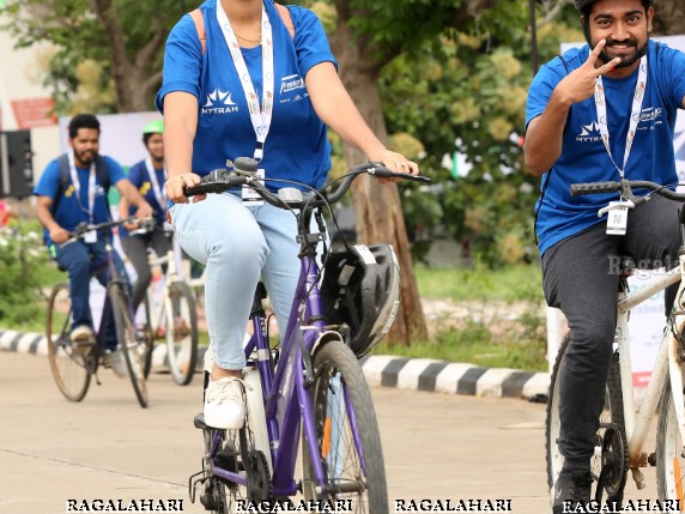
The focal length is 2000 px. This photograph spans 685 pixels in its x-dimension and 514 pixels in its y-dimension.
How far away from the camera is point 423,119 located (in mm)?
30285

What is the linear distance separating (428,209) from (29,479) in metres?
22.4

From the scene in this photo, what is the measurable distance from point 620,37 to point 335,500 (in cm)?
175

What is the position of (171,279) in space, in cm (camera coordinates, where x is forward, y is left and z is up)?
(1398, 119, -16)

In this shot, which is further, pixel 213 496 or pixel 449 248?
pixel 449 248

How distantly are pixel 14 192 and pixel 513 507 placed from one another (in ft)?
72.2

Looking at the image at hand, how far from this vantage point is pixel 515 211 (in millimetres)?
30300

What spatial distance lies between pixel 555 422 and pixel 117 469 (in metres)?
3.25

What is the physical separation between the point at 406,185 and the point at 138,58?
7.01 meters

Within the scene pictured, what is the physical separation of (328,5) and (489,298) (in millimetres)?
9437

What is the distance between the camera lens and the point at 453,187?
31090 mm

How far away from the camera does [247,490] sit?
570 centimetres

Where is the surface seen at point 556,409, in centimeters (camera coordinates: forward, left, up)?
(648, -69, -49)

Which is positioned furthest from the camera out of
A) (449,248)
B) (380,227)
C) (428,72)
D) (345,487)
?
(449,248)

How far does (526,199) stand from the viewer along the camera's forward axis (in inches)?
1192

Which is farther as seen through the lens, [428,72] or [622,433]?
[428,72]

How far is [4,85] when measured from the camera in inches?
2020

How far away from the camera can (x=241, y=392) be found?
5.72 metres

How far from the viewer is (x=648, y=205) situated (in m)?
6.09

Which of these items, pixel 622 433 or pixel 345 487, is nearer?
pixel 345 487

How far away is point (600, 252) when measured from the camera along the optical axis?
6126mm

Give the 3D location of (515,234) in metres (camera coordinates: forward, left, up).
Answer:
(29.32, -2.53, 0.33)

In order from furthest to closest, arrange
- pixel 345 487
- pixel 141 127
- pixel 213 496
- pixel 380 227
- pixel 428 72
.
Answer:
1. pixel 428 72
2. pixel 141 127
3. pixel 380 227
4. pixel 213 496
5. pixel 345 487
